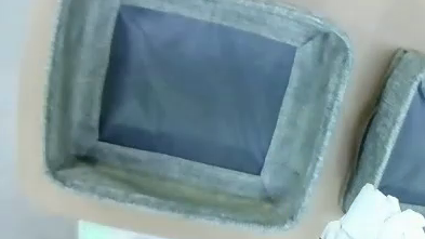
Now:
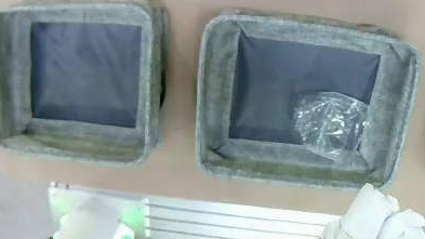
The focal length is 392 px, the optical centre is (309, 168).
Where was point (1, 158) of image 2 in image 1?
[34, 186]
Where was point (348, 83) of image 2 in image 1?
out of view
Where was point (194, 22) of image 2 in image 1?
[364, 59]
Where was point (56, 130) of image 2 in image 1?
[135, 163]
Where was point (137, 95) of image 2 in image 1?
[270, 134]
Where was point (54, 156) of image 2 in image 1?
[151, 207]
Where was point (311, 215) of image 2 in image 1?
out of view
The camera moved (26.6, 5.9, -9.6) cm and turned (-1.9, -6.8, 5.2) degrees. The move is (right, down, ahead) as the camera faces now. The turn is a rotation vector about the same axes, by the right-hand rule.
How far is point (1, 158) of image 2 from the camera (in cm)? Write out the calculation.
Same point in image 1: (34, 186)
Lens distortion: too large to triangulate
Depth ~ 57.2 cm
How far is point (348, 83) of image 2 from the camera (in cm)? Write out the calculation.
Same point in image 1: out of view, so can't triangulate
Depth ~ 57.3 cm
